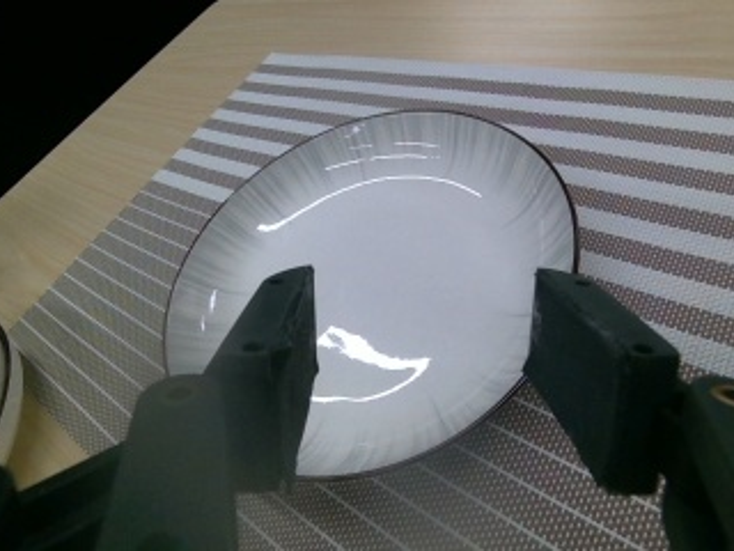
Is the surface at (285,313) nearer to the camera than the surface at (475,207), or the other way round?
[a] the surface at (285,313) [b] the surface at (475,207)
[a] the surface at (285,313)
Relative to the camera, is the striped placemat @ (721,173) nearer than the surface at (443,51)?
[a] Yes [b] No
[a] Yes
is the surface at (120,168) behind the surface at (666,439) depth-wise
[a] No [b] Yes
[b] Yes
what depth is the surface at (625,370) at
[a] 32 mm [b] 68 mm
[b] 68 mm
what's the real distance the striped placemat @ (721,173) to the surface at (475,207)
[a] 103 mm [b] 149 mm
[a] 103 mm
